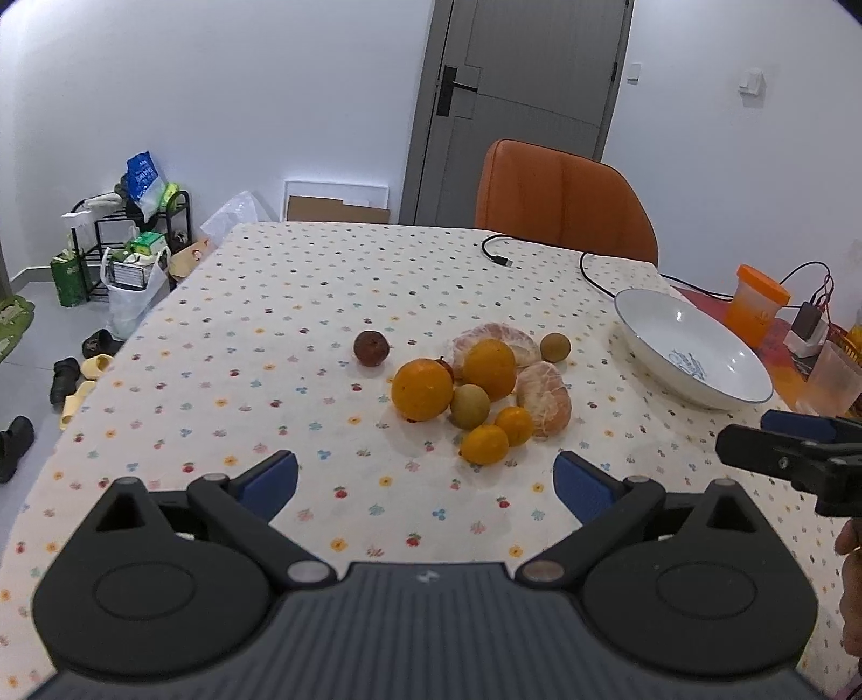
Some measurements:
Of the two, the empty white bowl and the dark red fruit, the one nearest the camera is the dark red fruit.
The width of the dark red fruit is 2.4 centimeters.
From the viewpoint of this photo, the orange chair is 72.9 centimeters away.
